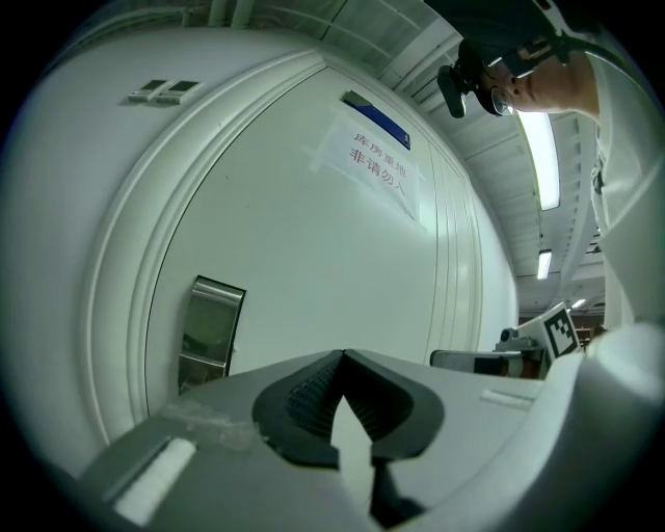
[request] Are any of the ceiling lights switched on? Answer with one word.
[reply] Yes
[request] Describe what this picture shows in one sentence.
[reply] A wide fisheye view shows a dark gripper in front of a closed pale door with a notice on it, while a person wearing headgear stands at the right.
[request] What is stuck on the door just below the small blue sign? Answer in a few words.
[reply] A white paper with red Chinese characters
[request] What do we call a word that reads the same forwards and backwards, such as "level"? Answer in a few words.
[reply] A palindrome
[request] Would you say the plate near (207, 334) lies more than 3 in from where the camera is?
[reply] yep
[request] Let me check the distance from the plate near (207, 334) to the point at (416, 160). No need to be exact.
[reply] 28 in
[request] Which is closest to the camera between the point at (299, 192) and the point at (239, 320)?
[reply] the point at (239, 320)
